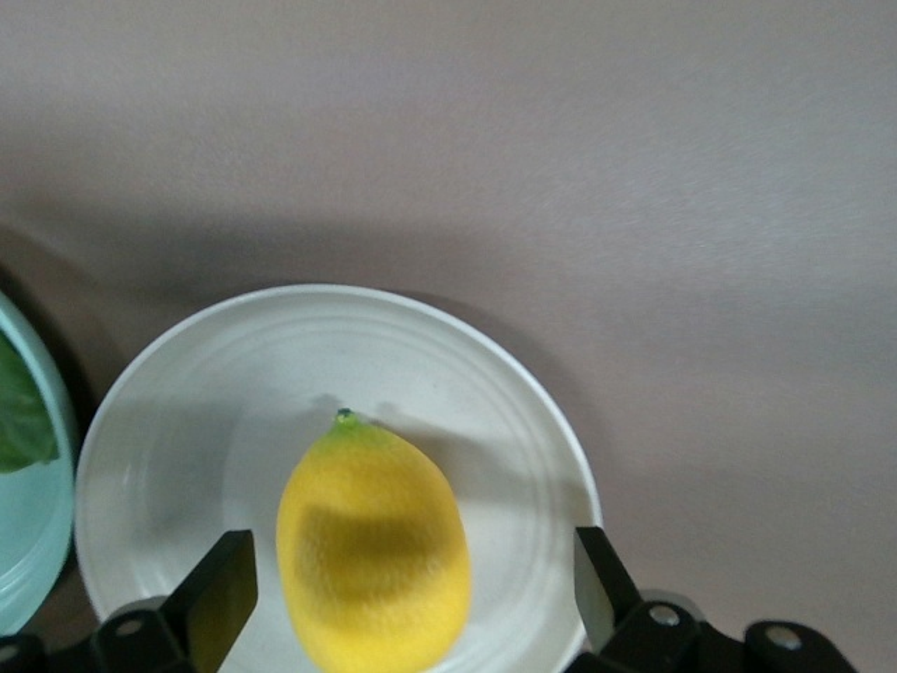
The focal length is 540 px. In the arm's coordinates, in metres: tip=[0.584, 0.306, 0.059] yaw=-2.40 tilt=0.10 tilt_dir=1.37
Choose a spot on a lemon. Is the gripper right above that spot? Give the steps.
Lemon: at (373, 554)
Where the gripper would land: (416, 536)
Offset right in the image: about -0.011 m
Offset up in the image: about 0.000 m
Image right, in the arm's axes = (cos(yaw), sin(yaw)) = (cos(-2.40), sin(-2.40)) = (-0.737, -0.675)
Image up, in the arm's axes = (-sin(yaw), cos(yaw)) = (0.675, -0.737)
Move = offset right * image right + offset up * image up = -0.011 * (-0.737, -0.675) + 0.000 * (0.675, -0.737) = (0.008, 0.007) m
New position = tip + move = (0.584, 0.306) + (0.008, 0.007) = (0.592, 0.313) m
Distance to move = sqrt(0.008^2 + 0.007^2) = 0.011 m
Lined up (within 0.02 m)? 0.011 < 0.02, so yes
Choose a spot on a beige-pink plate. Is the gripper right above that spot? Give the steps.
Beige-pink plate: at (477, 379)
Where the gripper would land: (416, 536)
Offset right in the image: about 0.018 m
Offset up in the image: about 0.038 m
Image right, in the arm's axes = (cos(yaw), sin(yaw)) = (cos(-2.40), sin(-2.40)) = (-0.737, -0.675)
Image up, in the arm's axes = (-sin(yaw), cos(yaw)) = (0.675, -0.737)
Move = offset right * image right + offset up * image up = 0.018 * (-0.737, -0.675) + 0.038 * (0.675, -0.737) = (0.012, -0.040) m
New position = tip + move = (0.584, 0.306) + (0.012, -0.040) = (0.596, 0.266) m
Distance to move = sqrt(0.012^2 + (-0.040)^2) = 0.042 m
Lined up (within 0.02 m)? 0.042 >= 0.02, so no
